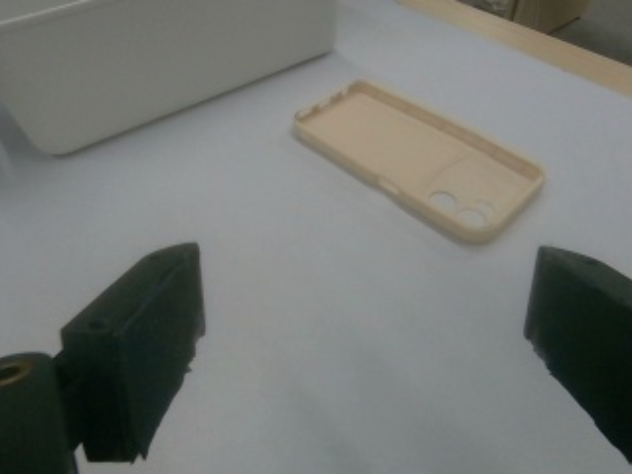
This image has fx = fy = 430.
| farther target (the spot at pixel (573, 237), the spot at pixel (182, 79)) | the spot at pixel (182, 79) |
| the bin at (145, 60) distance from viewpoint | 29.6 cm |
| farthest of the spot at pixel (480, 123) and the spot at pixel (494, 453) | the spot at pixel (480, 123) |
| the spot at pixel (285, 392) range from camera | 19.4 cm |
